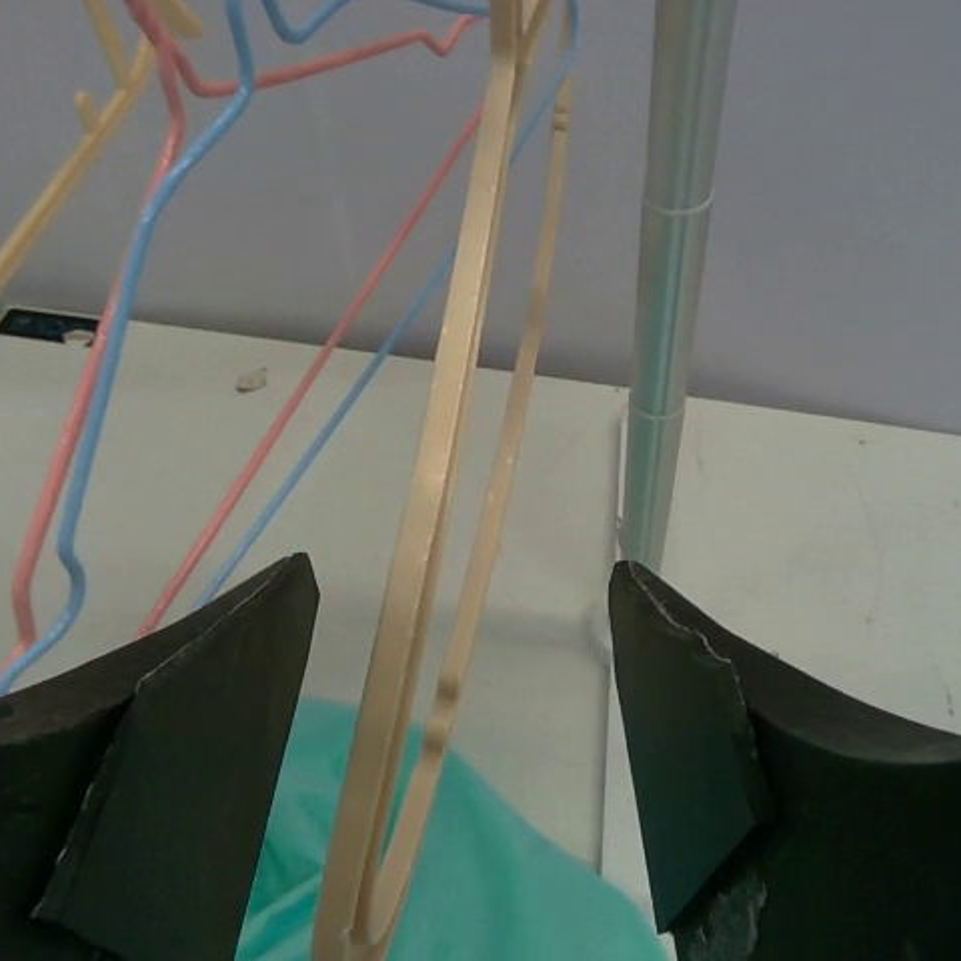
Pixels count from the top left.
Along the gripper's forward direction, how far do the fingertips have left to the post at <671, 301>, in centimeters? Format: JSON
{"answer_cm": 13.8}
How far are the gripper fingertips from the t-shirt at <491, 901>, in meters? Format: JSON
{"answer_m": 0.335}
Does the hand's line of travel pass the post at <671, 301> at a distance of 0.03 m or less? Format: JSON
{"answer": false}
